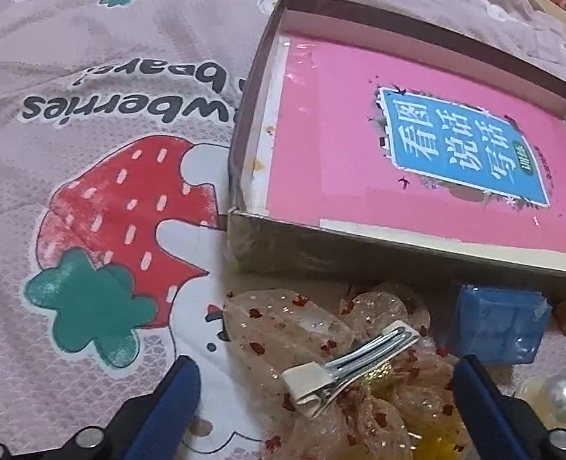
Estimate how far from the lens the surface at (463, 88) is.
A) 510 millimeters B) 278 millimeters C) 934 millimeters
B)
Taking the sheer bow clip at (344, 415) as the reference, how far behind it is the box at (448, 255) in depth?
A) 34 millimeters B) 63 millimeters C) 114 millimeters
A)
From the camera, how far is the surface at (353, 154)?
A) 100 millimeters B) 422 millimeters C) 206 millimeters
C)
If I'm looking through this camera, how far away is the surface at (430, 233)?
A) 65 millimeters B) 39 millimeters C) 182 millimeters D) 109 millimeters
C)
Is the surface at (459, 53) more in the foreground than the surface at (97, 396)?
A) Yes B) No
B)
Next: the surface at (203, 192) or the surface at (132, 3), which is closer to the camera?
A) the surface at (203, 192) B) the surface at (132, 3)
A)
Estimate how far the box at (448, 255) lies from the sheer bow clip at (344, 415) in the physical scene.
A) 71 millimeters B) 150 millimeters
A)
